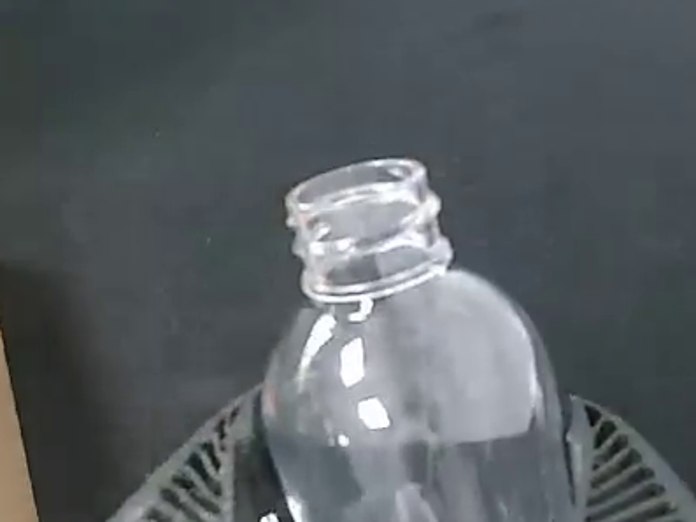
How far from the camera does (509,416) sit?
0.111m

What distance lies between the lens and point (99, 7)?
43.2cm

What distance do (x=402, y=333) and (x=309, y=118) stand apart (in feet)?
0.839

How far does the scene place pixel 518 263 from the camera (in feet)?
0.954

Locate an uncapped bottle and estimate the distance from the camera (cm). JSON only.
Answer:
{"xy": [395, 340], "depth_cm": 11.1}

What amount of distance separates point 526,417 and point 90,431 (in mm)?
209

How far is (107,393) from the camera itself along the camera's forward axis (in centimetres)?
29.2

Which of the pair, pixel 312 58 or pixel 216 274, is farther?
pixel 312 58

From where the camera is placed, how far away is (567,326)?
0.890 feet

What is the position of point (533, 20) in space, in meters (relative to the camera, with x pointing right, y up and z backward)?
(0.085, 0.110, -0.366)

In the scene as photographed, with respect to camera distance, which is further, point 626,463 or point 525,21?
point 525,21

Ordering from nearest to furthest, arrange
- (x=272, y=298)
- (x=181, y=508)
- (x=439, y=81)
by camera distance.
(x=181, y=508) → (x=272, y=298) → (x=439, y=81)

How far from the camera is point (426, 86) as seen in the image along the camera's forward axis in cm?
35.4

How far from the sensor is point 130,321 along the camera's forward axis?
0.308 metres

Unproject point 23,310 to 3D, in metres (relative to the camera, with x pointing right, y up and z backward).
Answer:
(-0.125, -0.020, -0.321)

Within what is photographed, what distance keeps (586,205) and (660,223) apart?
2.8cm

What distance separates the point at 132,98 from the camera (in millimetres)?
384

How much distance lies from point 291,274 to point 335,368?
0.640ft
